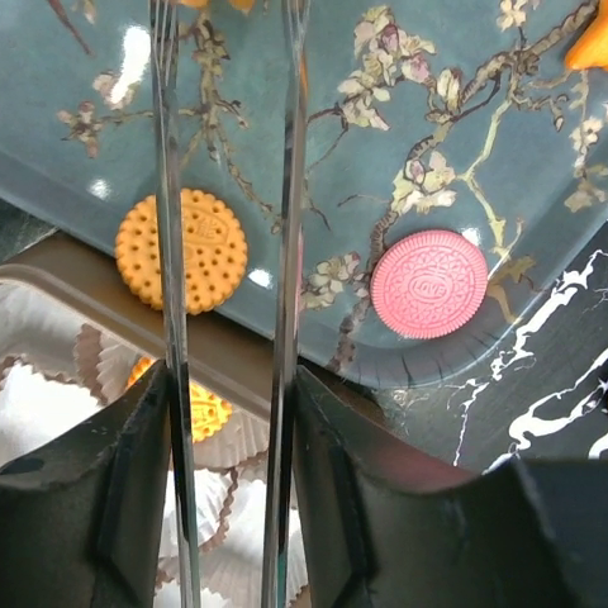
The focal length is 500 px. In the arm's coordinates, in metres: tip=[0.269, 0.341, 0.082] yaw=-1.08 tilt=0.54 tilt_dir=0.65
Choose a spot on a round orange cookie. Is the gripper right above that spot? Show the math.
Round orange cookie: pixel (215, 252)
Going straight down, the gripper lands at: (244, 316)
Gap right in the image ≈ -0.009 m
Gap up in the image ≈ 0.028 m
Image right, in the arm's axes = (cos(yaw), sin(yaw)) = (cos(-1.08), sin(-1.08)) = (0.471, -0.882)
Image up, in the arm's axes = (-sin(yaw), cos(yaw)) = (0.882, 0.471)
Move = gap right × image right + gap up × image up = -0.009 × (0.471, -0.882) + 0.028 × (0.882, 0.471) = (0.020, 0.021) m
Goal = tip + move = (0.269, 0.341) + (0.020, 0.021) = (0.289, 0.362) m
Length of the move = √(0.020² + 0.021²) = 0.029 m
Lined up (within 0.02 m)? 0.029 ≥ 0.02, so no
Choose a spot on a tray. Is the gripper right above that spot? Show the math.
Tray: pixel (452, 123)
Going straight down, the gripper lands at: (244, 316)
Gap right in the image ≈ 0.075 m
Gap up in the image ≈ 0.071 m
Image right, in the arm's axes = (cos(yaw), sin(yaw)) = (cos(-1.08), sin(-1.08)) = (0.471, -0.882)
Image up, in the arm's axes = (-sin(yaw), cos(yaw)) = (0.882, 0.471)
Move = gap right × image right + gap up × image up = 0.075 × (0.471, -0.882) + 0.071 × (0.882, 0.471) = (0.098, -0.033) m
Goal = tip + move = (0.269, 0.341) + (0.098, -0.033) = (0.367, 0.308) m
Length of the move = √(0.098² + (-0.033)²) = 0.103 m
Lined up (within 0.02 m)? 0.103 ≥ 0.02, so no
